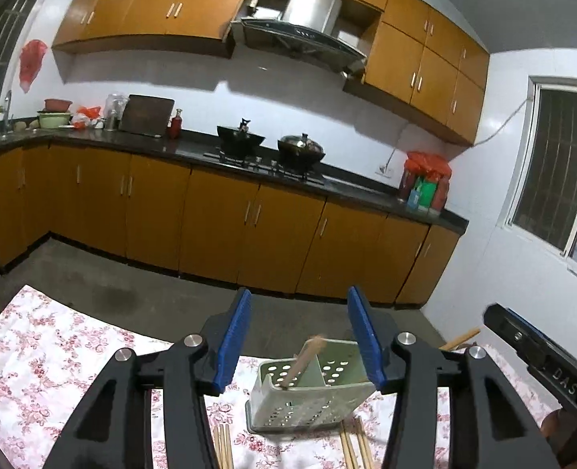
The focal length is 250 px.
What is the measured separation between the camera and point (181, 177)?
4.002ft

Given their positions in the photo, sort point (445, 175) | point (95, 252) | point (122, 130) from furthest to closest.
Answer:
point (445, 175), point (122, 130), point (95, 252)

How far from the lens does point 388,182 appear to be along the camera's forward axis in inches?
77.99

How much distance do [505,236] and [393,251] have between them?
853 mm

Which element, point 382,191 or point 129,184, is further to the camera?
point 382,191

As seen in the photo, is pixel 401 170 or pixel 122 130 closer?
pixel 122 130

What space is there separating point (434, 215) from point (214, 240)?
164.3 cm

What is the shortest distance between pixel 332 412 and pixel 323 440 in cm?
7.1

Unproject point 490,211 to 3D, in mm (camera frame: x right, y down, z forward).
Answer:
(1472, -162, 1358)

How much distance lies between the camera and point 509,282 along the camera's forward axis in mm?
1098

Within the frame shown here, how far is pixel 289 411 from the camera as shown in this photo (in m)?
0.224

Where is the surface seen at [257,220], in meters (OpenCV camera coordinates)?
(-0.175, -0.079, 1.373)

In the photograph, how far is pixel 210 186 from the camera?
4.141 ft

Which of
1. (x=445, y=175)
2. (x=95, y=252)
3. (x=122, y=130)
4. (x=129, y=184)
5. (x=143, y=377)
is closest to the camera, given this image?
(x=143, y=377)

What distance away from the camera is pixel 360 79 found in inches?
52.81

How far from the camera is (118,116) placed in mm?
1422

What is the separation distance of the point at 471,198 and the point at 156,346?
212.8cm

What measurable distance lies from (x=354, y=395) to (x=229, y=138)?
142.7 cm

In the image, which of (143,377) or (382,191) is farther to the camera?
(382,191)

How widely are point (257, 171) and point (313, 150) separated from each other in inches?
15.65

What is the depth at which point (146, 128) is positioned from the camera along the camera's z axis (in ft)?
4.925

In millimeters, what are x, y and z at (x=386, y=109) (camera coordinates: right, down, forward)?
(795, -1021, 1724)

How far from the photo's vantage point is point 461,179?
1.689 m
